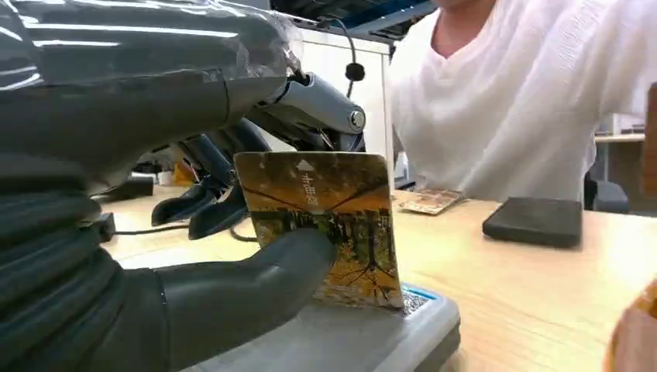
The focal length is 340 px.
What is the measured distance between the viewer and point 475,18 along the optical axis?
1.833 feet

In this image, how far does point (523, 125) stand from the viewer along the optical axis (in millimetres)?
538

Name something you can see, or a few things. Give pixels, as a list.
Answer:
- card [325, 225]

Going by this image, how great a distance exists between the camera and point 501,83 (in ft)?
1.770

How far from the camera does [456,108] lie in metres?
0.596

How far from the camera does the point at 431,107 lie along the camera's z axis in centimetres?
63.2

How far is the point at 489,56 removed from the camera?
0.547 m

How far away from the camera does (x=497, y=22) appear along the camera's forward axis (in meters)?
0.530

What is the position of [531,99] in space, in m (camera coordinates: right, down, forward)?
(0.317, -0.138, 0.519)

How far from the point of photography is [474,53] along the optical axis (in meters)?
0.557

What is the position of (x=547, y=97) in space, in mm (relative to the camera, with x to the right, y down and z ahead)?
(333, -138, 504)
